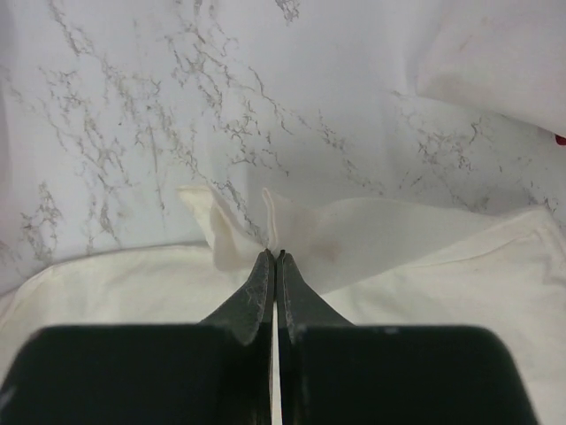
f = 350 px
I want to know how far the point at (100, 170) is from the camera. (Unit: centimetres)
roughly 34.9 centimetres
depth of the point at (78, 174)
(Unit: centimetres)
roughly 35.9 centimetres
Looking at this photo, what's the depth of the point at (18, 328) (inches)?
roughly 15.8 inches
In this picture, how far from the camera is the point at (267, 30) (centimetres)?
roughly 28.3 centimetres
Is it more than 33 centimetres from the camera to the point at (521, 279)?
no
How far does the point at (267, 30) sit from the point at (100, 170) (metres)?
roughly 0.213 metres
